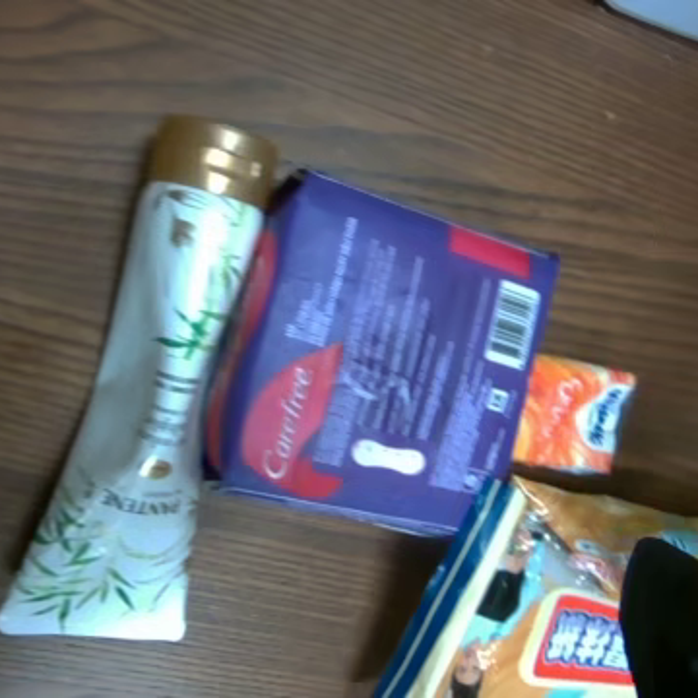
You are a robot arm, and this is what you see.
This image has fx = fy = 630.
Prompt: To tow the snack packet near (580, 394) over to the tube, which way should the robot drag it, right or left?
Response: Left.

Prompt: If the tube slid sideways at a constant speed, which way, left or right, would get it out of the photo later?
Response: Right.

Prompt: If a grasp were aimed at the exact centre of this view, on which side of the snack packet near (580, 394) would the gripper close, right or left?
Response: Left.

